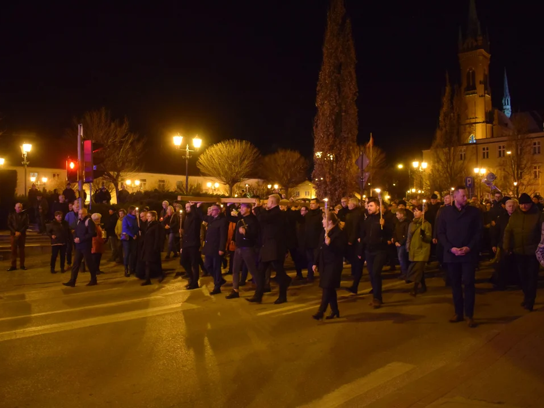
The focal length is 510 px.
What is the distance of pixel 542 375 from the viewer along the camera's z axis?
526 centimetres

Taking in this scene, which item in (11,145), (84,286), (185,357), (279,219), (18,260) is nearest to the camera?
(185,357)

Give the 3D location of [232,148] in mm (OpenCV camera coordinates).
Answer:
(-3707, -5174, 47334)

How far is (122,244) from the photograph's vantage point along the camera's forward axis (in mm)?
14671

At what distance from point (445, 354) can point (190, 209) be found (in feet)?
21.7

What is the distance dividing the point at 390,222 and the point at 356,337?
3.60 m

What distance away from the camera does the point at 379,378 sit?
5.62 m

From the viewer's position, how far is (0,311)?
9341 millimetres

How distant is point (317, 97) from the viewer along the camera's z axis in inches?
1199

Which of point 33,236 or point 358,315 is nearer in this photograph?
point 358,315

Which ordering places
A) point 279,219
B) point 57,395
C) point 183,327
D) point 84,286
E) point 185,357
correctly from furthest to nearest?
point 84,286
point 279,219
point 183,327
point 185,357
point 57,395

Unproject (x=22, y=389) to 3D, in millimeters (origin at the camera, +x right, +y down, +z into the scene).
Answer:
(-2606, 1942, 5293)

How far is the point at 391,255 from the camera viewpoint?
14196mm

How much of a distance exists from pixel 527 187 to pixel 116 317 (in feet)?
210

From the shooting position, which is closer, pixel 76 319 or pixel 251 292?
pixel 76 319

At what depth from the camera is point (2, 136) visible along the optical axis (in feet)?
173

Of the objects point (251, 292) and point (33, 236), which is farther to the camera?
point (33, 236)

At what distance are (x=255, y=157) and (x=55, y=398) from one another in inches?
1861

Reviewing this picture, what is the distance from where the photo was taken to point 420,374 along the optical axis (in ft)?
18.7

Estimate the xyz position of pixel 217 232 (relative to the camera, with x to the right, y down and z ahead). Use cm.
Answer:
(-115, 59, 1080)

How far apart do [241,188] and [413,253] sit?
1651 inches

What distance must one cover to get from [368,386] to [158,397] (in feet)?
7.08

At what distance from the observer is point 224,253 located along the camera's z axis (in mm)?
10660
